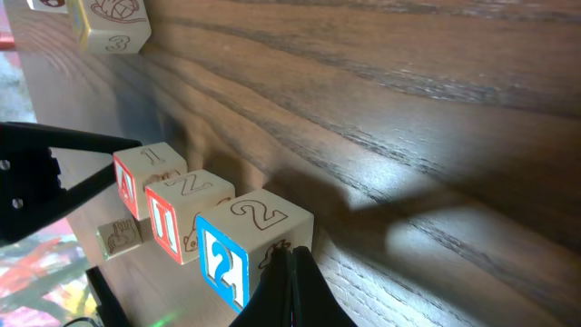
dist point (351, 123) to the block at (144, 177): 4.5 inches
distance from camera to point (417, 29): 2.6 inches
farther item, point (305, 254) vs the block at (144, 177): the block at (144, 177)
point (239, 242) ↔ point (305, 254) distance: 0.8 inches
point (182, 28) minus point (351, 123) depth: 2.0 inches
closest to lens, point (239, 242) or point (174, 186): point (239, 242)
